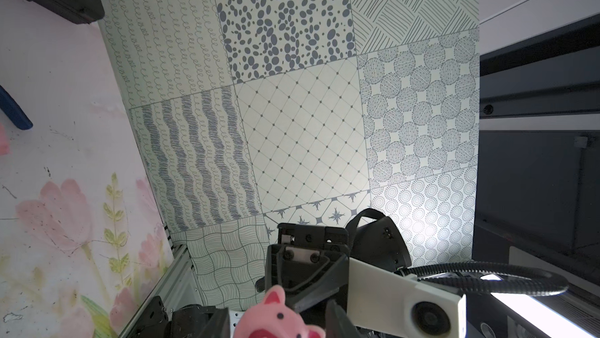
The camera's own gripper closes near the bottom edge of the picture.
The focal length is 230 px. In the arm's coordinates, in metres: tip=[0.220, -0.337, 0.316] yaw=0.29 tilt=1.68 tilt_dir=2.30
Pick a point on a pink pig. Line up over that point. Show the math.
Pink pig: pixel (273, 337)
Going straight down, the gripper lands at: (274, 322)
Offset right in the picture ≈ 0.005 m
Offset up in the picture ≈ -0.002 m
Picture right, in the arm's axes = (cos(yaw), sin(yaw)) = (cos(0.29), sin(0.29)) = (0.958, 0.286)
Picture up, in the arm's axes = (-sin(yaw), cos(yaw)) = (-0.286, 0.958)
Move = offset right × picture right + offset up × picture up = 0.005 × (0.958, 0.286) + (-0.002) × (-0.286, 0.958) = (0.005, 0.000) m
Goal = tip + move = (0.220, -0.337) + (0.005, 0.000) = (0.225, -0.337) m
Length of the move = √(0.005² + 0.000²) = 0.005 m
Lined up to begin with (within 0.02 m)? 0.005 < 0.02, so yes
